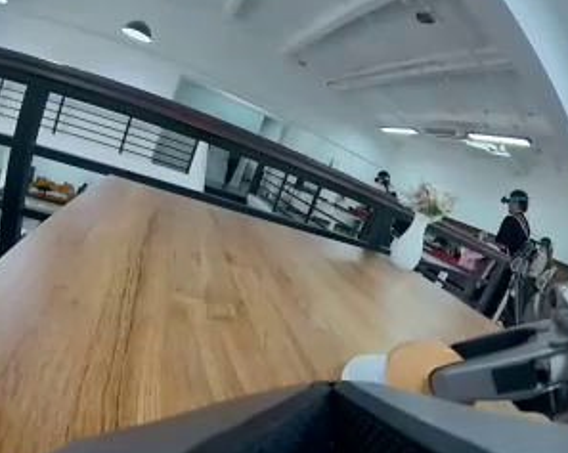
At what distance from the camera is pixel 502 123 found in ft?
12.616

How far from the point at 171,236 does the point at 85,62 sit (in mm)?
6441

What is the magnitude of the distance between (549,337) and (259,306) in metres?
0.298

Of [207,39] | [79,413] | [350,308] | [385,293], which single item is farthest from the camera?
[207,39]

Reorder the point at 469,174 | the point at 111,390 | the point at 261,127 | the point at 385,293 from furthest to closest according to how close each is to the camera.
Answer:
the point at 261,127 → the point at 469,174 → the point at 385,293 → the point at 111,390

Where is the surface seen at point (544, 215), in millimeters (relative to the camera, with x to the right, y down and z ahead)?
(4453, -220, 3829)

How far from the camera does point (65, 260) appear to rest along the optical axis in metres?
0.275

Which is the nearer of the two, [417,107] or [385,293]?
[385,293]

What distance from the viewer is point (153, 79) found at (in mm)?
5258

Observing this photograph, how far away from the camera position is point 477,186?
15.061 feet

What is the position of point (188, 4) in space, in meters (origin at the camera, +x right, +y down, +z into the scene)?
(-1.968, -4.341, 4.818)

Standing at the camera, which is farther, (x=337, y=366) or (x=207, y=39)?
(x=207, y=39)

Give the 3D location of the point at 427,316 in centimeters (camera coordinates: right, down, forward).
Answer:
(29.4, 18.8, 53.6)

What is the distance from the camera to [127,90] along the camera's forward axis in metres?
0.704

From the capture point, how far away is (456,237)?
1.265m

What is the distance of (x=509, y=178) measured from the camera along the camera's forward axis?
4.259 m

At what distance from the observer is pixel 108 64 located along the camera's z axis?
4859 mm

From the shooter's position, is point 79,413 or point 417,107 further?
point 417,107

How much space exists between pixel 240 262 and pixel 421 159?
18.283 feet

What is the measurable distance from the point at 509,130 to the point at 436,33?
212.3cm

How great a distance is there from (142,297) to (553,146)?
5.628m

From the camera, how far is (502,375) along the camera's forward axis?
0.156 metres

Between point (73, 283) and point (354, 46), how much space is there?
5363 mm
